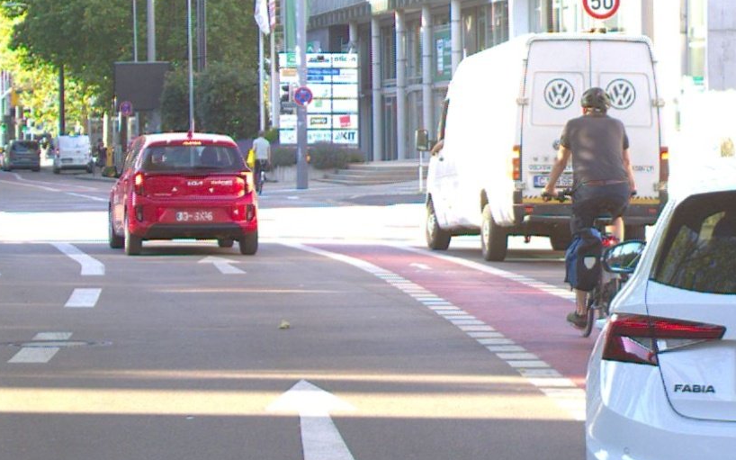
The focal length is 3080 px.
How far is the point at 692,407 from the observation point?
31.6ft

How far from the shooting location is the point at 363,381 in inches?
723

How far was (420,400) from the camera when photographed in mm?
17043

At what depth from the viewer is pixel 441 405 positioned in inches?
663

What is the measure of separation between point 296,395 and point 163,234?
66.1 feet

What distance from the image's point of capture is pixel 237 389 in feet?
57.7

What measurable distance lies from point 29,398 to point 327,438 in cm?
253

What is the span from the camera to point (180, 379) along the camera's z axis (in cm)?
1833

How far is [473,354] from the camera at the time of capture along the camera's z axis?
20288 mm

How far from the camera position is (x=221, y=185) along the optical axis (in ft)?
122

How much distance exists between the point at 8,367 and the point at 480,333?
4673mm

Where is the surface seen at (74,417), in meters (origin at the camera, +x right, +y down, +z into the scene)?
(-1.52, 0.96, 15.97)

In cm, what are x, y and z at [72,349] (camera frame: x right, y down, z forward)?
(-198, 80, 2068)

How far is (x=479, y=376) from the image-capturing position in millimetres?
18715

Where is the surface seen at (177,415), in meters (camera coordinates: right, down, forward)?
(-0.99, 0.96, 16.03)
